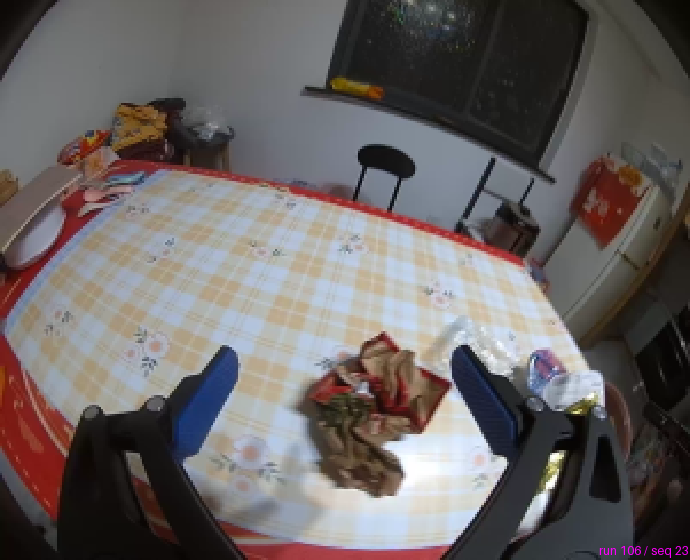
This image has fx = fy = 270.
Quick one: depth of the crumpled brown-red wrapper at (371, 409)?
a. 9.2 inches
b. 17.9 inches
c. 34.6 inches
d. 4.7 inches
a
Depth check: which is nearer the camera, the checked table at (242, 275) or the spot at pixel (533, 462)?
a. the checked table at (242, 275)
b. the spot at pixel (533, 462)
b
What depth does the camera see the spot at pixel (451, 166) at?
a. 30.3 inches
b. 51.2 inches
b
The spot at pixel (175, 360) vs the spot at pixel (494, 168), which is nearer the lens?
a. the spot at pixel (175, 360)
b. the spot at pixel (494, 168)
a
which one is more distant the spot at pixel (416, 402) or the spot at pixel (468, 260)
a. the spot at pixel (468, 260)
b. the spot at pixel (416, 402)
a
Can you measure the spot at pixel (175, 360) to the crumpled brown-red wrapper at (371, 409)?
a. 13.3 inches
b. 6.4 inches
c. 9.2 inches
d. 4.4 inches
c
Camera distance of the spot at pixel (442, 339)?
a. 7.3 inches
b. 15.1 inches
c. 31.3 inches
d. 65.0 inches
b
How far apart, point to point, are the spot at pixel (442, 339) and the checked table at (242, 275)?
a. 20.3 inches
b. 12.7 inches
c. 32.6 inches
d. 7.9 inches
b
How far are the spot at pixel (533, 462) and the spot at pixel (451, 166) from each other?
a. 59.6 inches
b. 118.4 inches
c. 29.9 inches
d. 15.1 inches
a
